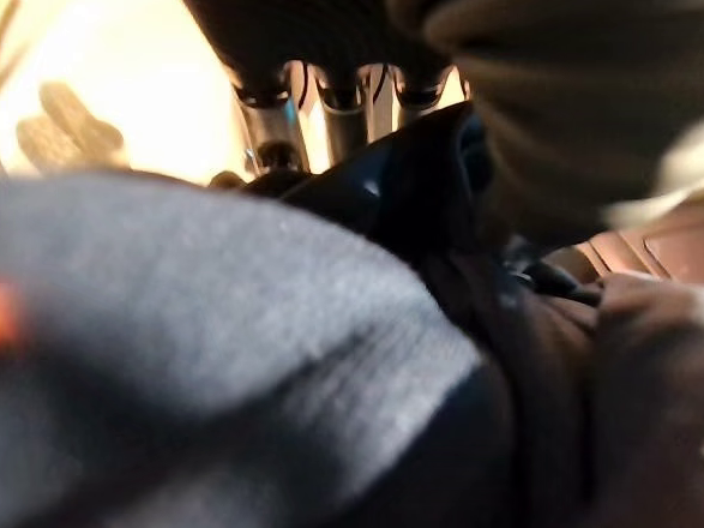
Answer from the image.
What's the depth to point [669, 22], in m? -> 0.041
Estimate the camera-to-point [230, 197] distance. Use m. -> 0.073
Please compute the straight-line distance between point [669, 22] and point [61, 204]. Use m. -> 0.087
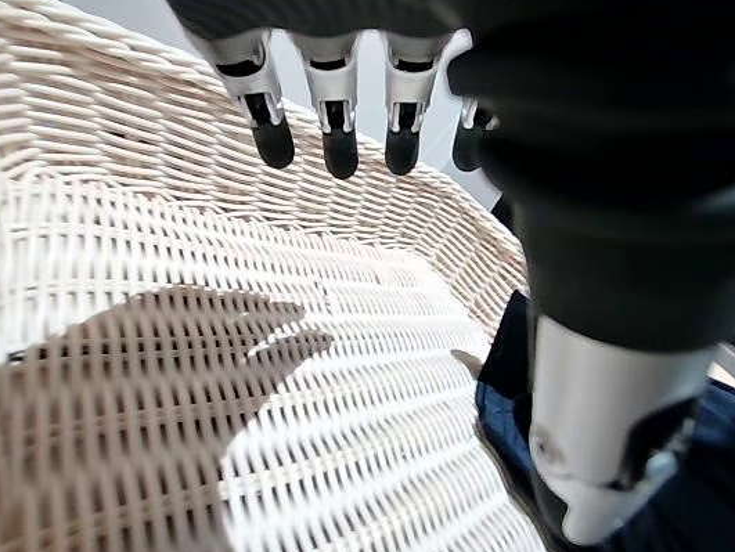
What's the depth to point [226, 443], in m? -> 0.142
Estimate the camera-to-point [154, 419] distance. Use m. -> 0.133
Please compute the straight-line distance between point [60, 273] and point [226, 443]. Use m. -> 0.085
